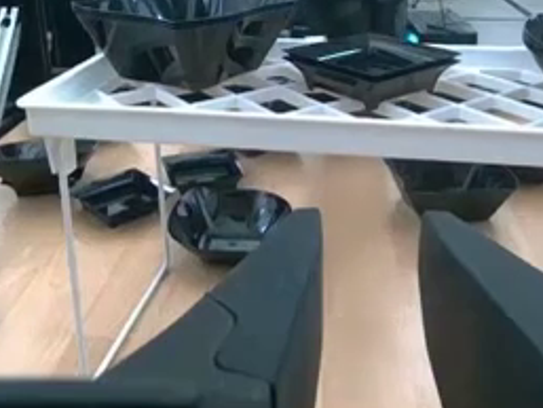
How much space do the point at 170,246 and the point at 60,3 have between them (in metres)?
0.400

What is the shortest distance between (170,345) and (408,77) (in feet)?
0.840

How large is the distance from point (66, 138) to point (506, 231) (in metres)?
0.322

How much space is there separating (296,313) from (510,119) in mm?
232

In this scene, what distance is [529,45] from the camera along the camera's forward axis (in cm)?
30.3

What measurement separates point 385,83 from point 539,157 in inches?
2.92

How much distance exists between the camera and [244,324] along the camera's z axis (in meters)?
0.070

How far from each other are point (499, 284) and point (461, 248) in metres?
0.011

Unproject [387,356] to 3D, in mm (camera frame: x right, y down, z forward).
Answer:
(63, 80, 372)

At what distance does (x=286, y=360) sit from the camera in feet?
0.223

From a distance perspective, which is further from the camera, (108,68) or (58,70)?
(58,70)

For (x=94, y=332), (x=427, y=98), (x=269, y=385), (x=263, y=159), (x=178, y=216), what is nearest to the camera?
(x=269, y=385)

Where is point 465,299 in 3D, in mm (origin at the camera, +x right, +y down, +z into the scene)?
(24, 11, 83)

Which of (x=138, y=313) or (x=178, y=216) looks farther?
(x=178, y=216)

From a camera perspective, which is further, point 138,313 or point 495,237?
point 495,237

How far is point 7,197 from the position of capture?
55.7 centimetres

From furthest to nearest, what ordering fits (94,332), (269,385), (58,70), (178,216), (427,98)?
(58,70)
(178,216)
(94,332)
(427,98)
(269,385)

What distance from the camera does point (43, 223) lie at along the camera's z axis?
0.518 meters

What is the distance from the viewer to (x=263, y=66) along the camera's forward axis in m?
0.348

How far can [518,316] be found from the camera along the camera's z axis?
71 millimetres

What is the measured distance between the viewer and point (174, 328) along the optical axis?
70mm

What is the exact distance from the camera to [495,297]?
7.5 cm

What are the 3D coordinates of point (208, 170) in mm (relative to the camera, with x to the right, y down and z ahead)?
(-51, -29, 571)
